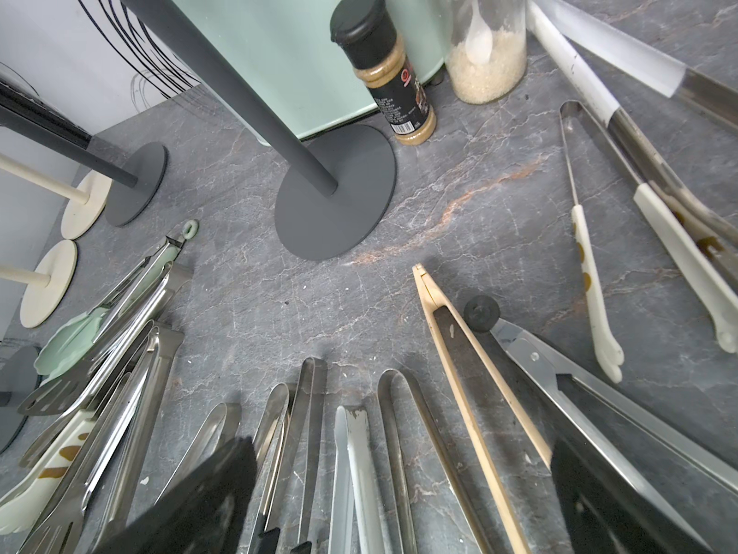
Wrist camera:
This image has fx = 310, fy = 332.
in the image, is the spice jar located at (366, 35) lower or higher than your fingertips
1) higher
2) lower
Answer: 1
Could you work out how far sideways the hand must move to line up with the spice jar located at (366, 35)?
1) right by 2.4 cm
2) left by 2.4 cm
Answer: 2
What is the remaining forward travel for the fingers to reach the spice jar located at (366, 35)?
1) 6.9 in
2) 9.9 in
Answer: 1
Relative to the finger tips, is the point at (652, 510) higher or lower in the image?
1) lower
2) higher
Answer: 1
